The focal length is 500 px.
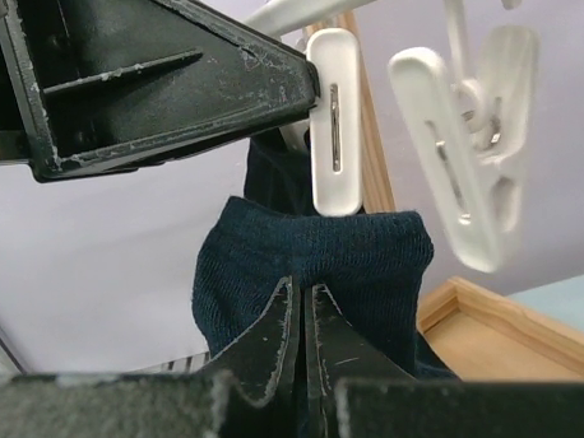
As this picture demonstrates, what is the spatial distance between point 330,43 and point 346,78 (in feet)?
0.033

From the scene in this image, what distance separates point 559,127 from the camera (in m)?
0.632

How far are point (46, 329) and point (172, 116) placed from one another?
0.683 meters

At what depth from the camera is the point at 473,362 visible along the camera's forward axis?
1.913ft

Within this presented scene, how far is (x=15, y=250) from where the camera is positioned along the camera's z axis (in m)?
0.676

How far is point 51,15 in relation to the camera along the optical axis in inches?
6.70

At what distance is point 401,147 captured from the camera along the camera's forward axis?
63.1 cm

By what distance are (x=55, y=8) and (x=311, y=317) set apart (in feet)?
0.459

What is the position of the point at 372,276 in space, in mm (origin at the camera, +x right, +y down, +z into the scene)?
(24, 17, 146)

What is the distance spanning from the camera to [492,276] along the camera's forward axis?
719mm

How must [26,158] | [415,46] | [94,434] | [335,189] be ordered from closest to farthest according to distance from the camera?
[94,434] < [335,189] < [26,158] < [415,46]

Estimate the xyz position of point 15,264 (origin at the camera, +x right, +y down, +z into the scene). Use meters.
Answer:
(-0.376, 0.062, 0.685)

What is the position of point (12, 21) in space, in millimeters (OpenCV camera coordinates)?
(-89, -63, 162)

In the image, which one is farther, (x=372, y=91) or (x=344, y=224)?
(x=372, y=91)

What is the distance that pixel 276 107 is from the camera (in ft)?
0.470

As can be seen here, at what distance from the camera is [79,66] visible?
0.173 m

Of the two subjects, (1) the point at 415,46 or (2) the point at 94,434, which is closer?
(2) the point at 94,434

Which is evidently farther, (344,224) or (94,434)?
(344,224)

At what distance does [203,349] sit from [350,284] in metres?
0.651

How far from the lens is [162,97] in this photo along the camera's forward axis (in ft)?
0.524

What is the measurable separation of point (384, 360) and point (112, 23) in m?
0.140

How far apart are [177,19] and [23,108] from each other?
6.0 cm

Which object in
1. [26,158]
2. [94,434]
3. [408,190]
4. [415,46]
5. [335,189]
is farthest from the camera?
[408,190]
